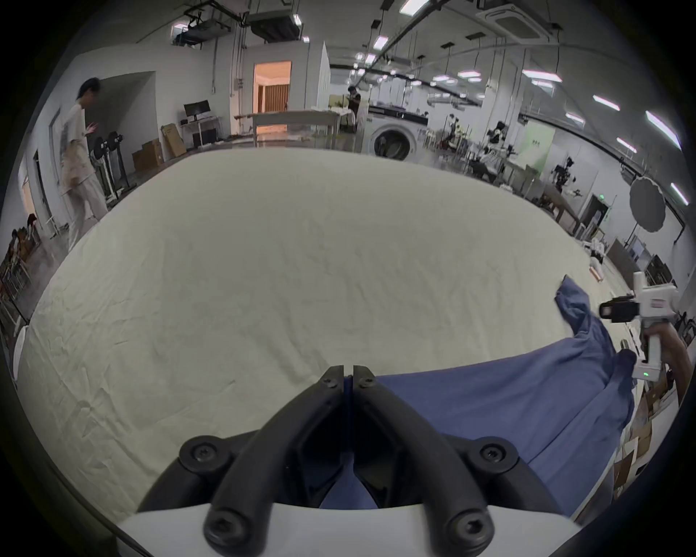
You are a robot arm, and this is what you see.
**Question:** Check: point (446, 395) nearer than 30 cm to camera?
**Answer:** yes

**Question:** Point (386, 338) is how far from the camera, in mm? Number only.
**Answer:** 194

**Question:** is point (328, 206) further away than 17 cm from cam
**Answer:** yes

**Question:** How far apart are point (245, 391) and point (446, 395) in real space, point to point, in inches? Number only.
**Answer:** 6.2

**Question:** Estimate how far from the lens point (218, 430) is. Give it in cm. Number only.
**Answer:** 11.2

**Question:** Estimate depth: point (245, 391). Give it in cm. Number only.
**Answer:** 14.1

